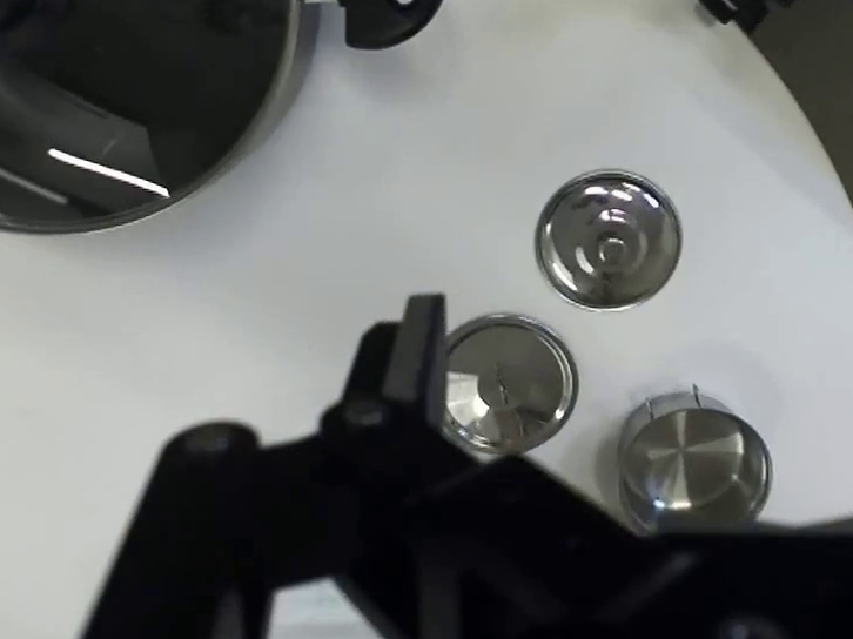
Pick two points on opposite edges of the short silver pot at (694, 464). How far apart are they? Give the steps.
True span ~ 9.7 cm
Opposite edges: (617, 464), (768, 450)
Span in pixels = sqrt((768 - 617)**2 + (464 - 450)**2) = 152 px
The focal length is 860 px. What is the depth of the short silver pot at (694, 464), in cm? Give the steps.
Depth = focal length * true span / span in pixels = 860 * 9.7 / 152 = 54.9 cm
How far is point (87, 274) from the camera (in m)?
0.560
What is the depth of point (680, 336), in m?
0.570
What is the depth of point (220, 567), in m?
0.087
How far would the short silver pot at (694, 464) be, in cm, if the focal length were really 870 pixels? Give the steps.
Depth = focal length * true span / span in pixels = 870 * 9.7 / 152 = 55.5 cm
